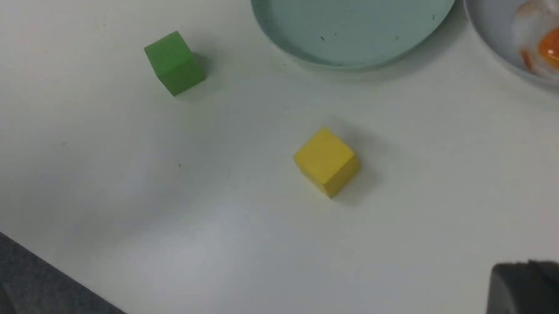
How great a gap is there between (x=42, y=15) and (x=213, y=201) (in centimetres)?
28.6

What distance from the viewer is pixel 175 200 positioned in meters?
0.48

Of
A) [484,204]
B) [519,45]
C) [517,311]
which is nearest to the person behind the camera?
[517,311]

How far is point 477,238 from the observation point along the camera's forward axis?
0.42m

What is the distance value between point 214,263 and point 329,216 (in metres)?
0.10

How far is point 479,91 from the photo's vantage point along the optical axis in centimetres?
45.9

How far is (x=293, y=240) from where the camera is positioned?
1.467ft

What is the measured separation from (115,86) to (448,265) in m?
0.34

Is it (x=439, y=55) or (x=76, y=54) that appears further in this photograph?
(x=76, y=54)

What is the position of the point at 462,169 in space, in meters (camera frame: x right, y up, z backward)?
(0.142, -0.010, -0.437)

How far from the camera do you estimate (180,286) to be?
454 millimetres

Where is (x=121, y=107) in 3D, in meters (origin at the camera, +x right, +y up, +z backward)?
(-0.146, 0.045, -0.531)

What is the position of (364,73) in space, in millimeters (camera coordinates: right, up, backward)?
(73, 72, -489)

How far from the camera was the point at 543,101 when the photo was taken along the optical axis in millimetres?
444

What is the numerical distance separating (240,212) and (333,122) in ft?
0.36

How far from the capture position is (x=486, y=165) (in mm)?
435

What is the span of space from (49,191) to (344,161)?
271 mm

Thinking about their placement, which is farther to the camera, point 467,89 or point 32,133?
point 32,133

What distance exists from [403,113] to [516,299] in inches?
15.09

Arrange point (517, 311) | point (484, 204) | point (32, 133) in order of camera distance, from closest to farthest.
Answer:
point (517, 311)
point (484, 204)
point (32, 133)

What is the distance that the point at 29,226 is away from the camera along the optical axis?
0.51m

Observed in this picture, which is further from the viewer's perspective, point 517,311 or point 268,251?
point 268,251

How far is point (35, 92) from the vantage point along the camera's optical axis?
1.839ft
